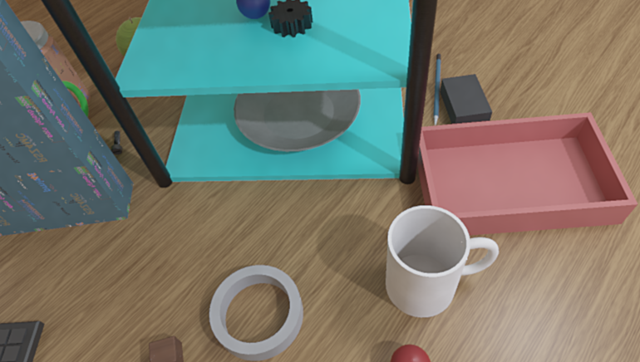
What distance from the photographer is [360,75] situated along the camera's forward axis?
1.619 feet

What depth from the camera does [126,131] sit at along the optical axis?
0.553 metres

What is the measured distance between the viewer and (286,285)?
20.55 inches

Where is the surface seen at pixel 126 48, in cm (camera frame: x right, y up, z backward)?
(-30.6, 21.0, -75.5)

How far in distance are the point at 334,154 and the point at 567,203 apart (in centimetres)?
29.3

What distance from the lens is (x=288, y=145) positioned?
63.7 centimetres

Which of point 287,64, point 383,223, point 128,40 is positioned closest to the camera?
point 287,64

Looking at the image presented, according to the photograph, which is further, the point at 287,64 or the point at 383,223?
the point at 383,223

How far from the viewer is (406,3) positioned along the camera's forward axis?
558 millimetres

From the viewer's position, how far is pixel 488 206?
58.1 cm

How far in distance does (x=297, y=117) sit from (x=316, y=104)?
0.117ft

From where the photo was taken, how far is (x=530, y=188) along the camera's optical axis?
1.938ft

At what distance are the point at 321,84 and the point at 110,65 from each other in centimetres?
48.8

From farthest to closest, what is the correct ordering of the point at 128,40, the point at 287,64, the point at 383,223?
the point at 128,40 > the point at 383,223 > the point at 287,64

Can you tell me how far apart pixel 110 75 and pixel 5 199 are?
0.697 ft

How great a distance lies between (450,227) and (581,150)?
265 millimetres

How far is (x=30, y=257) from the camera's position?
0.600 m

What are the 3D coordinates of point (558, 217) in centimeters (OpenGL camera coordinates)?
(27.0, -4.2, -53.8)

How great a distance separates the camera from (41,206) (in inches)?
22.84

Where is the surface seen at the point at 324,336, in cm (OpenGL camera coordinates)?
(0.5, -16.6, -50.9)

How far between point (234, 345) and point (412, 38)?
0.349 metres

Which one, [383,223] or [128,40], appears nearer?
[383,223]

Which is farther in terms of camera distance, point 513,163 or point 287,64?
point 513,163
